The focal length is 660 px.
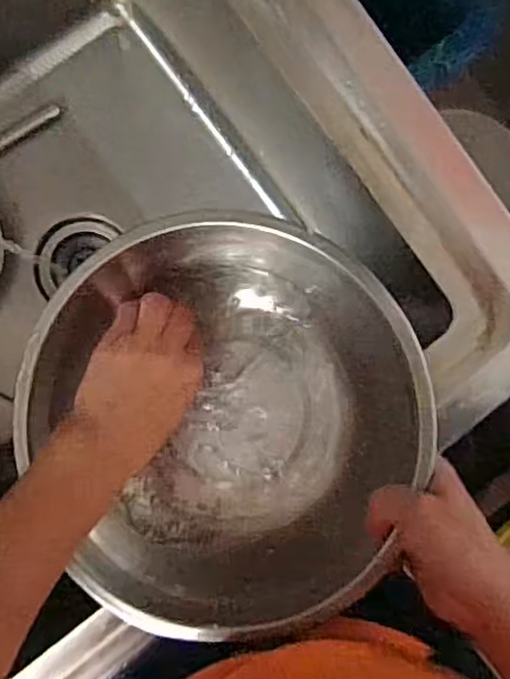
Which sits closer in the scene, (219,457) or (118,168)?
(219,457)

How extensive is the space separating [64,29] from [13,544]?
1.932 ft

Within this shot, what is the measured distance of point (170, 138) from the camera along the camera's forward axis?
75.1cm

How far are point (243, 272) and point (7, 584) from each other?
259 millimetres

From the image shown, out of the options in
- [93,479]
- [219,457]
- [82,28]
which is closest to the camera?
[93,479]

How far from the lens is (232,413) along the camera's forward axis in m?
0.52

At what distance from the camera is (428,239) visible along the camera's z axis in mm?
525

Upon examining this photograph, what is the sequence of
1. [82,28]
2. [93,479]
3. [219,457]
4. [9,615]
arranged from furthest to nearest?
[82,28] → [219,457] → [93,479] → [9,615]

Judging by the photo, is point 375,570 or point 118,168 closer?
point 375,570

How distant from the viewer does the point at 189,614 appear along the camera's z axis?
18.12 inches

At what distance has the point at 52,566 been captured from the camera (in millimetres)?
390

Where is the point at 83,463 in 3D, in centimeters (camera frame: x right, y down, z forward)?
(-10.4, 7.5, 40.3)

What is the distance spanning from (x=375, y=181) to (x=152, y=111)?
34.3 cm

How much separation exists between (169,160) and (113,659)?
1.676 ft

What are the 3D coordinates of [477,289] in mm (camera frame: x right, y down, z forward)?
(174, -40, 529)

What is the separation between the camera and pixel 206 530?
50.4 centimetres

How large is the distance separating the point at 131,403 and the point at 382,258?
0.791 ft

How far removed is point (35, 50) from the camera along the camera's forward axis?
2.357ft

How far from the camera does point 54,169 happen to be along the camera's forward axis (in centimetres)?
74.2

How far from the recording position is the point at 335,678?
40.9 centimetres

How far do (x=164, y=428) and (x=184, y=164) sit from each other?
41.3 cm

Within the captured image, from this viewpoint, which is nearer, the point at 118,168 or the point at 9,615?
the point at 9,615

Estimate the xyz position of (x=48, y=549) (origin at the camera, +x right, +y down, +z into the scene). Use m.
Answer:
(-0.120, 0.121, 0.388)
